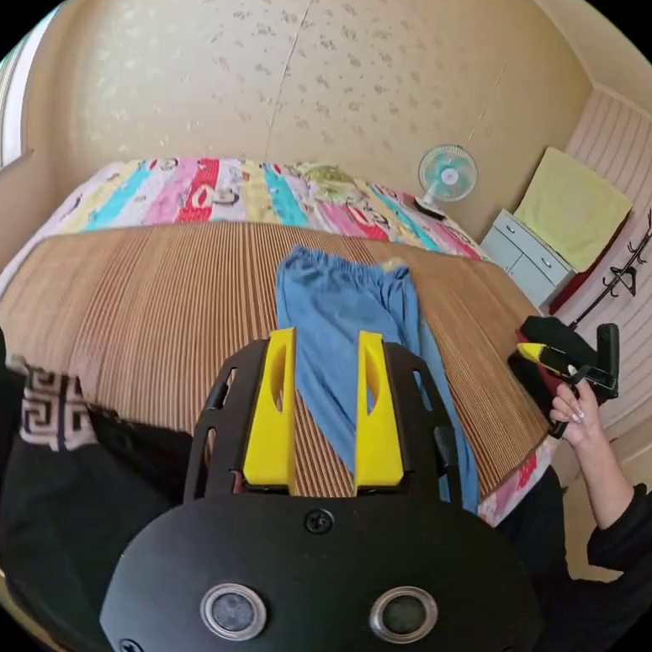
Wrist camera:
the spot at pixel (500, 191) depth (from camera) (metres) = 1.729
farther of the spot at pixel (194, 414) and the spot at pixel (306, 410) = spot at pixel (306, 410)
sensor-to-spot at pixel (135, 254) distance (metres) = 0.489
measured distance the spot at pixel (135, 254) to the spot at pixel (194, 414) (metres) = 0.476
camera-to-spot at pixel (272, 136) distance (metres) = 1.112
